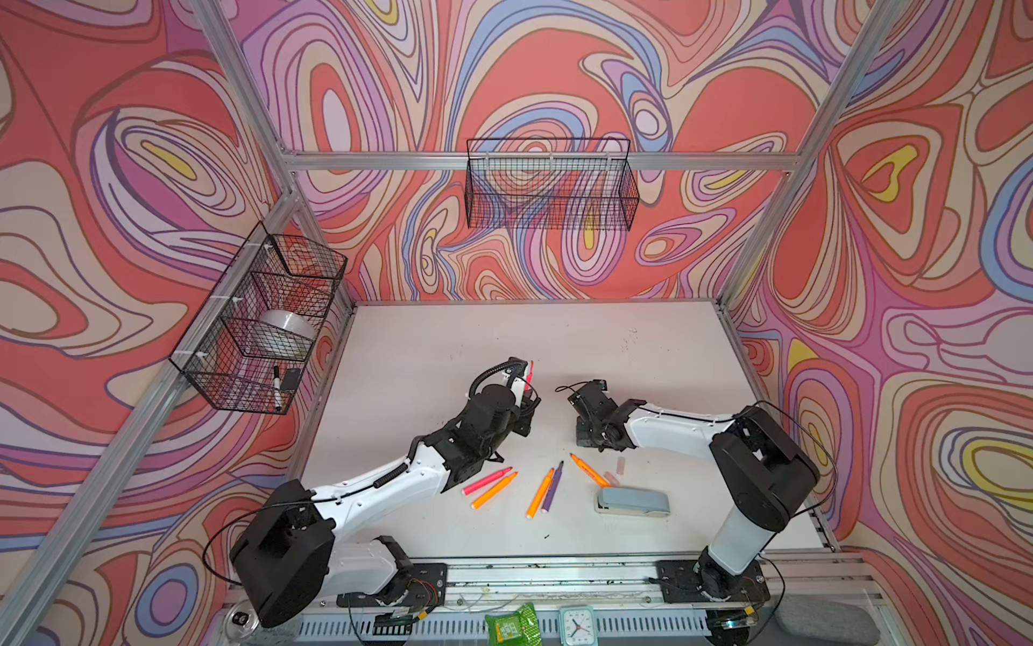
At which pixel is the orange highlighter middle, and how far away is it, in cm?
(534, 506), 83.5 cm
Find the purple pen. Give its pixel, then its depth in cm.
(549, 495), 84.8 cm
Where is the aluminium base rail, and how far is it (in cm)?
(624, 593), 73.9 cm
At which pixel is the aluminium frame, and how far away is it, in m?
(301, 201), 0.969 m
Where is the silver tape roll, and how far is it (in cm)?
(287, 332), 71.1 cm
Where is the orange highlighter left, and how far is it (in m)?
(494, 490), 0.859 m
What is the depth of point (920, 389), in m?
0.66
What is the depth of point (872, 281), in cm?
75.2
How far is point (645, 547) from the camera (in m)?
0.80
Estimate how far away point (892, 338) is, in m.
0.71
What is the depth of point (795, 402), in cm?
97.0
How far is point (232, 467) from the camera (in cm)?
76.2
